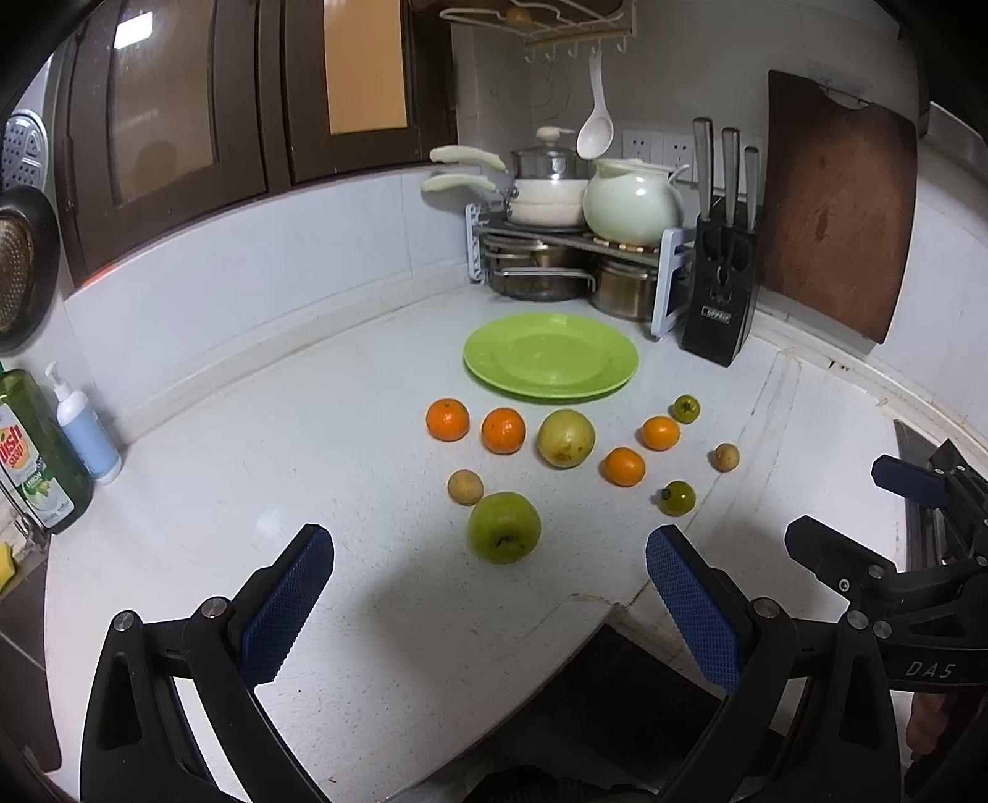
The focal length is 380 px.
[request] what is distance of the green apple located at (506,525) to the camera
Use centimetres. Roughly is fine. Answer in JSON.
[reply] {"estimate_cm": 24}
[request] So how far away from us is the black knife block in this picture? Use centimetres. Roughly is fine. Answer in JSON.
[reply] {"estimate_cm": 41}
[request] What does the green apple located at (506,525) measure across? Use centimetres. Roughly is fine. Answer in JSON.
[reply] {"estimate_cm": 5}
